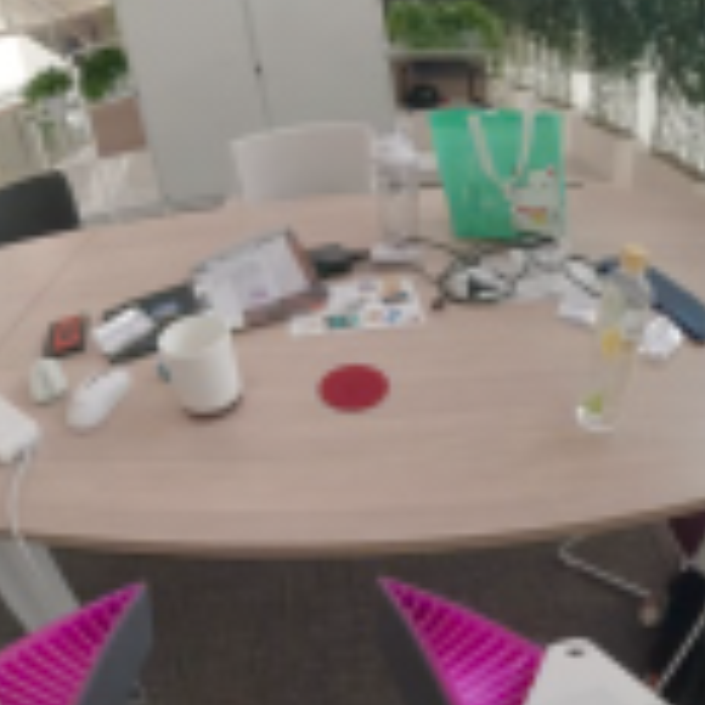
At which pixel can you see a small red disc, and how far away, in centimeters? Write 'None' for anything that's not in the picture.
(355, 392), 69.2 cm
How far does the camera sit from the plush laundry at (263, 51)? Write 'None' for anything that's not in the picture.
None
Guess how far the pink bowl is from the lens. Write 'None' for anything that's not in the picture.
None
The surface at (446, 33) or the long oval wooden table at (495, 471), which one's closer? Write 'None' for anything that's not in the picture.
Going with the long oval wooden table at (495, 471).
